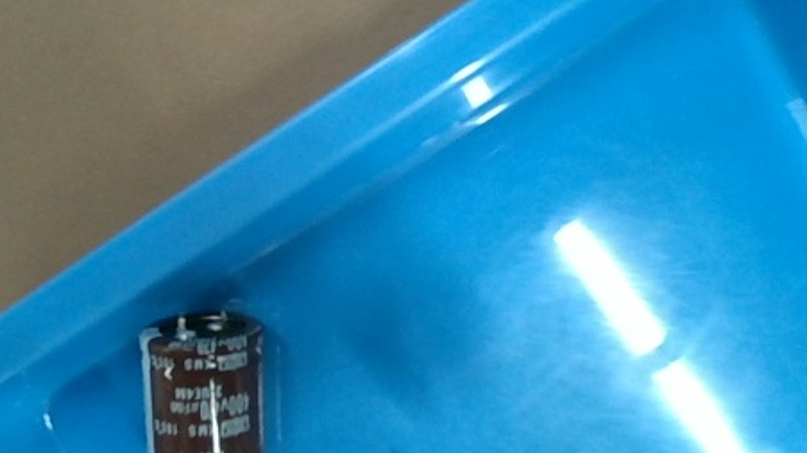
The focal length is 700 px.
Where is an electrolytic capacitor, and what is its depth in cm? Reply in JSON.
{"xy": [203, 419], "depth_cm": 16.3}
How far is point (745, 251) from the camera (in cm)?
17.7
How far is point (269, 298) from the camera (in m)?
0.183
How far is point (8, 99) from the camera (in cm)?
18.1
